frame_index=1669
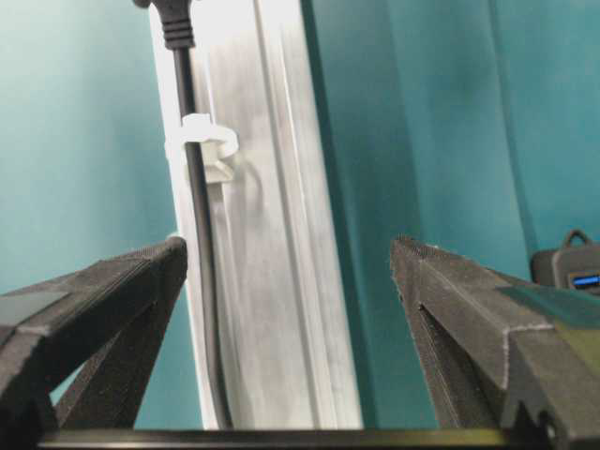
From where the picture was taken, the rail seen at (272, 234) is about 9.4 in away.
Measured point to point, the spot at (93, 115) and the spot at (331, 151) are 4.1 in apart.
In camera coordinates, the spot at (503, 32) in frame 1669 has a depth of 10.9 in.
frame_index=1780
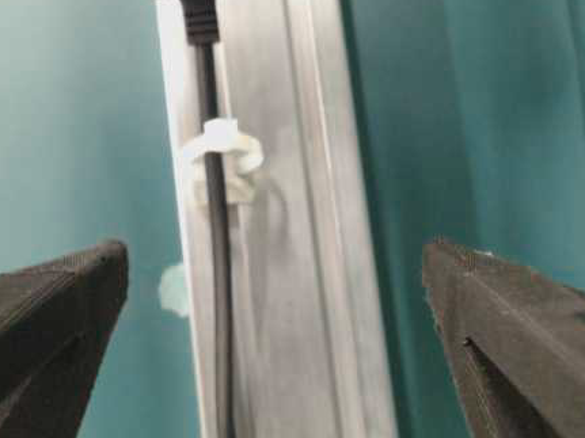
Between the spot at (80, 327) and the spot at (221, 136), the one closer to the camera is the spot at (80, 327).
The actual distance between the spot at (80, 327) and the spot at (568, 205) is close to 8.9 in.
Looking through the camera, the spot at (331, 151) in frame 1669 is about 10.5 in away.
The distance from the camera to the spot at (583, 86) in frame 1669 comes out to 11.0 in.
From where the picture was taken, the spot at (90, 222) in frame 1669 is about 10.1 in away.
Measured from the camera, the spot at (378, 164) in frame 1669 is 10.6 in away.
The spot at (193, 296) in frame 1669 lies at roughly 9.3 in from the camera.
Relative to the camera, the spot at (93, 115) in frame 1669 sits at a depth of 10.3 in.
